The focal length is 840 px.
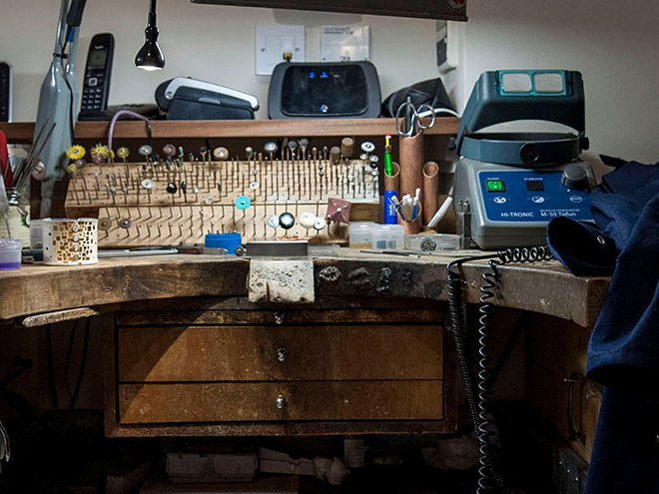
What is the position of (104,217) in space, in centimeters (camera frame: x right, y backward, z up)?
(-62, -227, 8)

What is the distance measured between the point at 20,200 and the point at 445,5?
105 centimetres

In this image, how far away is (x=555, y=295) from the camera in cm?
143

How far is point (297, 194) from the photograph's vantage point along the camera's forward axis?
2.34 meters

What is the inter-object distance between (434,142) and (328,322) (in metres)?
0.96

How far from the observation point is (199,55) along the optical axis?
2590 mm

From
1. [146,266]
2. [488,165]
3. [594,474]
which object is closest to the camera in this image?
[594,474]

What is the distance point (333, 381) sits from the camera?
1788mm

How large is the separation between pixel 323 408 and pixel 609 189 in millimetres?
725

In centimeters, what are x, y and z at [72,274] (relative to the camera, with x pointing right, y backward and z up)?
(-47, -149, -5)

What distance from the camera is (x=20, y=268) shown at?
1.54 m

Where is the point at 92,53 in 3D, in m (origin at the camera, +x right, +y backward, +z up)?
(-0.69, -2.41, 0.57)

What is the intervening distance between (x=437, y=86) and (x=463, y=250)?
68 centimetres

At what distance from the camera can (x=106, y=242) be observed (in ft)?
7.42

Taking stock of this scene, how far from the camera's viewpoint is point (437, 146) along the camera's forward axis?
8.37ft

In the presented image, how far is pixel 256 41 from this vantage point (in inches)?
102

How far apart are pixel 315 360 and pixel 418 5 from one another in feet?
2.68

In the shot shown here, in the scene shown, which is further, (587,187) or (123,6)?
(123,6)

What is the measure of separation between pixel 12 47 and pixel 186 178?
741 mm

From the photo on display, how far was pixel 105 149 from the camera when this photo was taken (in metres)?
2.28

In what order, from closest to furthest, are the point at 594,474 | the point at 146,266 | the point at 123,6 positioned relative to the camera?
the point at 594,474, the point at 146,266, the point at 123,6

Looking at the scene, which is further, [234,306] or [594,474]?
[234,306]
